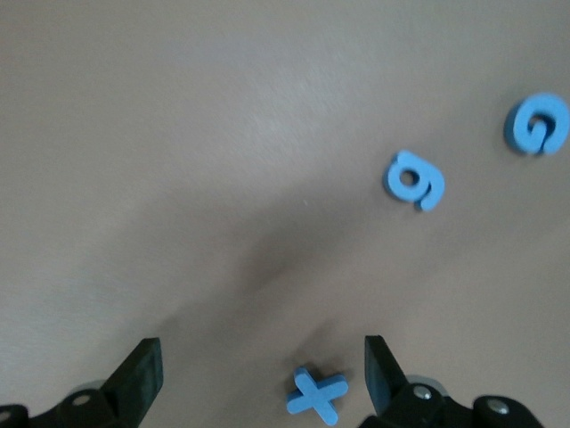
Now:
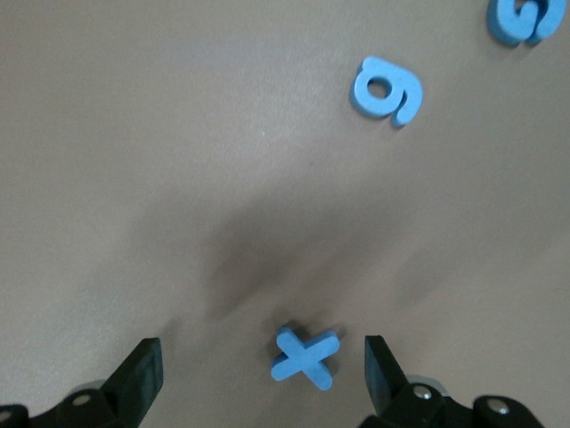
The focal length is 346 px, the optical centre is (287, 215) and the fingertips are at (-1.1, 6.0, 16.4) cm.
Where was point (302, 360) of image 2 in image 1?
[314, 398]
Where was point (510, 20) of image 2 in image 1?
[523, 135]
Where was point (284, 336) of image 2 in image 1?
[302, 376]
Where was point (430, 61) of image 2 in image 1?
[453, 158]
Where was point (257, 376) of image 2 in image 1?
[273, 407]
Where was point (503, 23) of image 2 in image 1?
[517, 136]
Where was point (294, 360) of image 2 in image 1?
[307, 398]
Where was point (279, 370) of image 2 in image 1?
[293, 405]
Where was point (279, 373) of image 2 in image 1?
[293, 407]
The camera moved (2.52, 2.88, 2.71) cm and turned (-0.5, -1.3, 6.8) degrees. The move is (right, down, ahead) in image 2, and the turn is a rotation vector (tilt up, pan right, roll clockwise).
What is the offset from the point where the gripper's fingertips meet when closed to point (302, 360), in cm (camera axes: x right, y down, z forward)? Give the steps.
Match in image 1: (314, 398)
Lens distortion: small
Corrected for the turn = (314, 398) rotated by (0.5, 1.3, -6.8) degrees = (343, 390)
Shift in x = 343 - 302 = 41 px
Pixels from centre = 343 - 287 = 56 px
Depth = (focal length · move right - pixels from centre · move ahead) / shift = (346 · 2.52 - 56 · 2.71) / 41 = (871.92 - 151.76) / 41 = 720.16 / 41 = 17.6 cm
Right of the camera = (x - centre x) · depth / focal length = (302 - 287) · 17.6 / 346 = 0.8 cm
Down from the camera = (y - centre y) · depth / focal length = (360 - 215) · 17.6 / 346 = 7.4 cm
From the fingertips = (right, down, depth) - fingertips = (0.8, 7.4, 17.6) - (-1.1, 6.0, 16.4) = (1.9, 1.4, 1.2) cm
Between the fingers? maybe
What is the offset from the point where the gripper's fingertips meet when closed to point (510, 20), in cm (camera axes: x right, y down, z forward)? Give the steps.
Match in image 1: (523, 135)
Lens distortion: small
Corrected for the turn = (523, 135) rotated by (0.5, 1.3, -6.8) degrees = (524, 102)
Shift in y = 102 - 20 = 82 px
Pixels from centre = 102 - 215 = -113 px
Depth = (focal length · move down - pixels from centre · move ahead) / shift = (346 · 2.88 - (-113) · 2.71) / 82 = (996.48 - (-306.23)) / 82 = 1302.71 / 82 = 15.9 cm
Right of the camera ≈ 10.4 cm
Down from the camera ≈ -9.0 cm
From the fingertips = (right, down, depth) - fingertips = (10.4, -9.0, 15.9) - (-1.1, 6.0, 16.4) = (11.5, -15.0, -0.5) cm
Between the fingers? no
